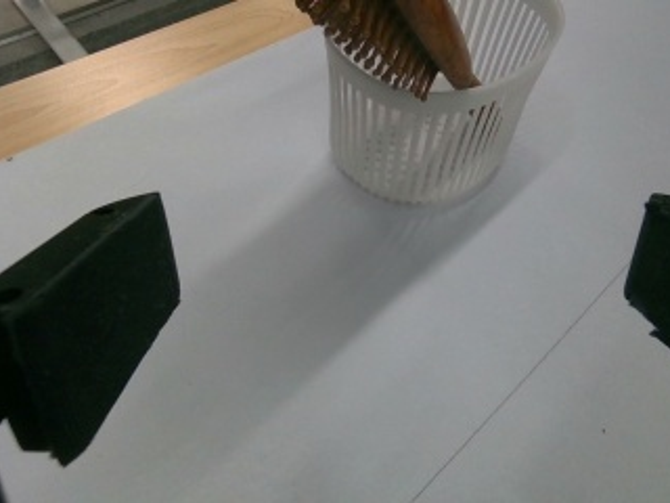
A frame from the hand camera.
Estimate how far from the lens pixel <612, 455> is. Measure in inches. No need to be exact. 8 in
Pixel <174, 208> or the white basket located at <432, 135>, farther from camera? pixel <174, 208>
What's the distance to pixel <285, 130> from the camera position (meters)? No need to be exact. 0.31 m
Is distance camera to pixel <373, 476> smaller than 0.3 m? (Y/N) Y
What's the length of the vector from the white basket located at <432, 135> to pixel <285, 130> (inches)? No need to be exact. 5 in
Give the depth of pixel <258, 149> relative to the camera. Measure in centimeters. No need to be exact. 30 cm
